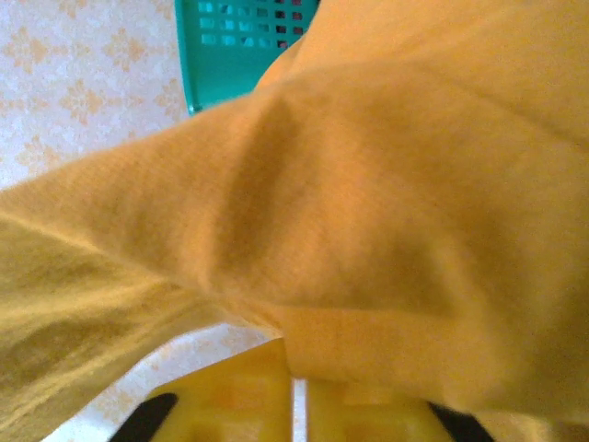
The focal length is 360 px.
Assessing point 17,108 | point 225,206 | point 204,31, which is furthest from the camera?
point 17,108

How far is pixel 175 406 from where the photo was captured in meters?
0.064

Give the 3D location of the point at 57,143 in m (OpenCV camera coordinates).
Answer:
(-0.329, -0.102, 0.487)

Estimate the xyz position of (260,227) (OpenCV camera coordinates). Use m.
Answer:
(-0.009, 0.002, 0.089)

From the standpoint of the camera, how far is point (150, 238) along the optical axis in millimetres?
90

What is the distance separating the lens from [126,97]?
1.628 ft

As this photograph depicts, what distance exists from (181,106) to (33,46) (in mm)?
204

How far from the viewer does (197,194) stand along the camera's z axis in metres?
0.088

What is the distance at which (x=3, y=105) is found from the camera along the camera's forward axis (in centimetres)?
47.5

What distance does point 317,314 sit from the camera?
0.293 ft

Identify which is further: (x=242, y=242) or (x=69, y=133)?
(x=69, y=133)

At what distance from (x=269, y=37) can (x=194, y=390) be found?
0.842 ft

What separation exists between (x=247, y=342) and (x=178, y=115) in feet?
1.126

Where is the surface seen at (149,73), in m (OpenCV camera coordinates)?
(-0.208, -0.202, 0.499)

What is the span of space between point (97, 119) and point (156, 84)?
0.095 m

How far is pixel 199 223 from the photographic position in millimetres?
88

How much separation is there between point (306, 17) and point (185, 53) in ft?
0.324

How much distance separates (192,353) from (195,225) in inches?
19.49

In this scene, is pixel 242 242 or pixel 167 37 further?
pixel 167 37

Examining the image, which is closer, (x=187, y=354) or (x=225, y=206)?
(x=225, y=206)

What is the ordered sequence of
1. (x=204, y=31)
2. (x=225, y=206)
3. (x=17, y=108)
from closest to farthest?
1. (x=225, y=206)
2. (x=204, y=31)
3. (x=17, y=108)

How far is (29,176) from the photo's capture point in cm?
48.4

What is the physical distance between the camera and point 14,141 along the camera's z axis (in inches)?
18.86
